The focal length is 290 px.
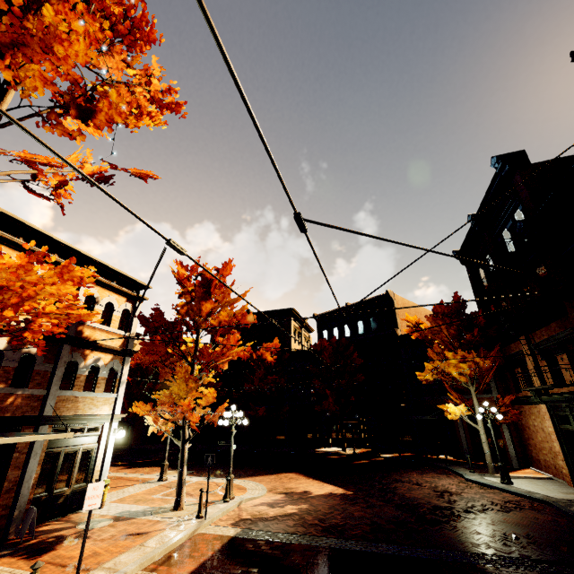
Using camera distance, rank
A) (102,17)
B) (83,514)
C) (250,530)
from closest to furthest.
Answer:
(102,17) < (250,530) < (83,514)

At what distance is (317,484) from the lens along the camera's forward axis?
49.4ft

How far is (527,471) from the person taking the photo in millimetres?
16672

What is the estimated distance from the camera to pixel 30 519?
870cm

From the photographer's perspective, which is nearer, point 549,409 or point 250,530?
point 250,530

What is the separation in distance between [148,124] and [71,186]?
427 cm

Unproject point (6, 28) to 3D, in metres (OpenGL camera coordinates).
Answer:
(-4.79, 4.42, -4.91)

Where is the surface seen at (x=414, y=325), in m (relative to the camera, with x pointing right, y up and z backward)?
(8.98, -2.68, -20.17)

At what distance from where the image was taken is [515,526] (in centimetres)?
923

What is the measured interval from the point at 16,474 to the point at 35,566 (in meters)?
5.84

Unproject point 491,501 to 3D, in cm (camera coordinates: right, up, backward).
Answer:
(838, -882, -1178)

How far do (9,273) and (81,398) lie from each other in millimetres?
9270

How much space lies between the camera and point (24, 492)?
925 cm

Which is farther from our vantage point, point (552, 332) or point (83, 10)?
point (552, 332)

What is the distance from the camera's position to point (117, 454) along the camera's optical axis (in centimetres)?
2750

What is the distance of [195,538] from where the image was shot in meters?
8.78

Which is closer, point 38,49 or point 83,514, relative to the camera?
point 38,49

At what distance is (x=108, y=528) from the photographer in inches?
368

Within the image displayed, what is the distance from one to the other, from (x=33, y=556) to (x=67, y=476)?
3.70m

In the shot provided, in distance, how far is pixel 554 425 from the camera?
14016mm

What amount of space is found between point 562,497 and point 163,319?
17.7 meters

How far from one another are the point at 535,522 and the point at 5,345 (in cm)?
1857

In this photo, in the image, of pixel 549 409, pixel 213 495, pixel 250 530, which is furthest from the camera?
pixel 549 409
